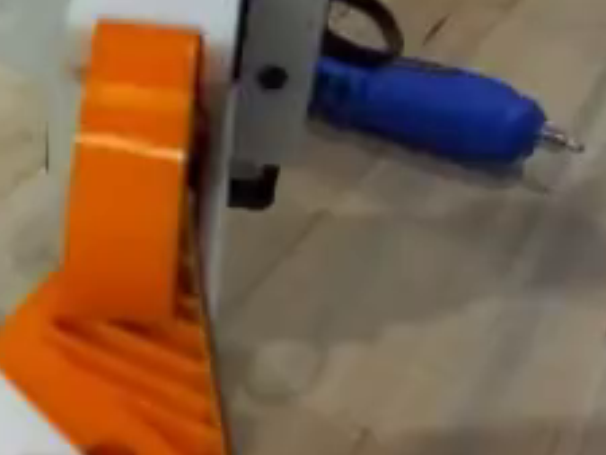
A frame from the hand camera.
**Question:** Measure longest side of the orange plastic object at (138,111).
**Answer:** Approx. 5.2 centimetres.

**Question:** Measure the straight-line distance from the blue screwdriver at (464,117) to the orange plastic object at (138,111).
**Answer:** Approx. 39.6 centimetres.

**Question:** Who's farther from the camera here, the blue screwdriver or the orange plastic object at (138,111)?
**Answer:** The blue screwdriver.

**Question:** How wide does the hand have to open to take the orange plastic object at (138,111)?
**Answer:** Approx. 1.8 centimetres.

